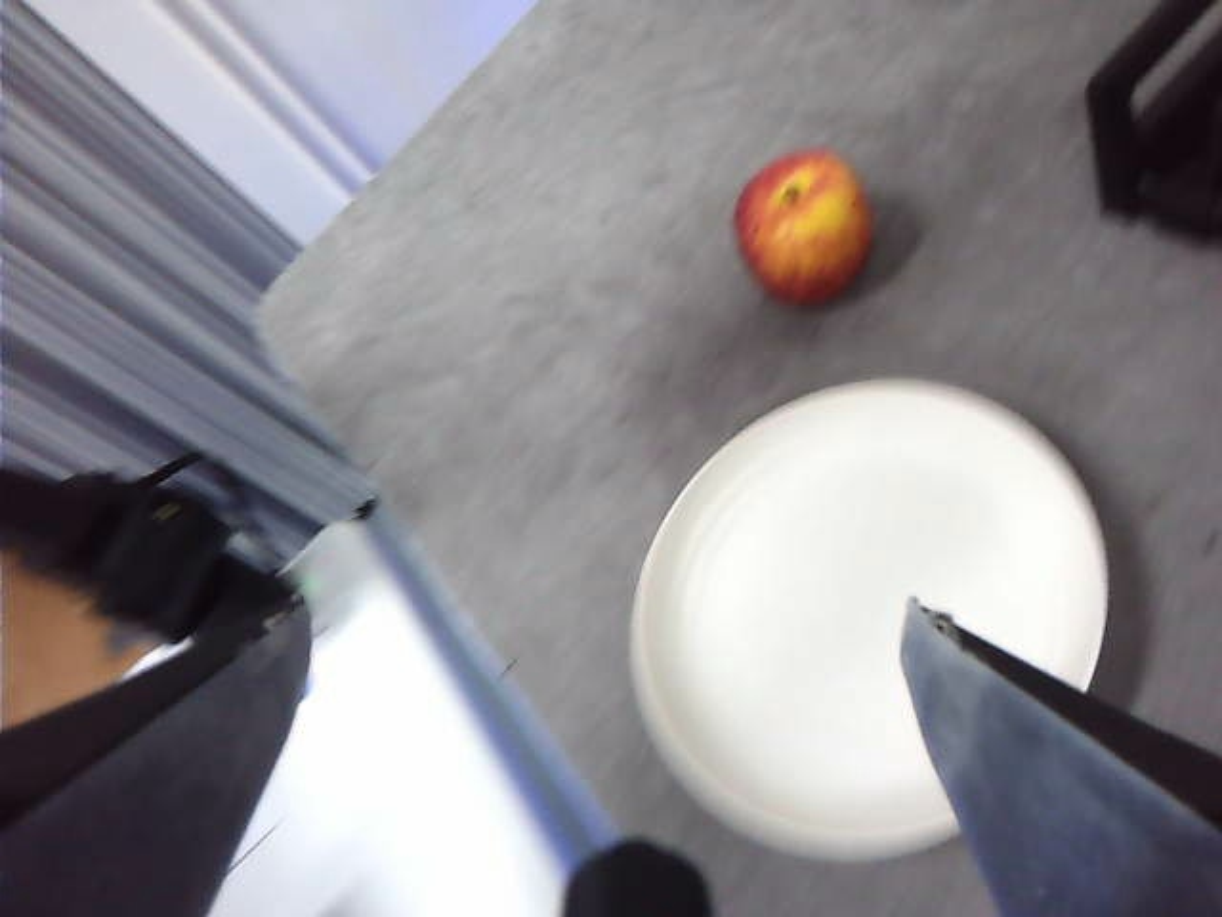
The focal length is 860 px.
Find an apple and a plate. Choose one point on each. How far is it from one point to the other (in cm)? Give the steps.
Apple: at (804, 211), depth ≈ 43.9 cm
Plate: at (881, 491), depth ≈ 40.8 cm
Offset in the image plane ≈ 14.5 cm
Depth offset = 43.9 - 40.8 = 3.1 cm
Total distance = sqrt(offset in the image plane^2 + depth offset^2) = sqrt(14.5^2 + 3.1^2) = 14.8 cm
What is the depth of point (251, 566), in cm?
53.0
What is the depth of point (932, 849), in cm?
33.1
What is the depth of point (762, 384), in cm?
47.8
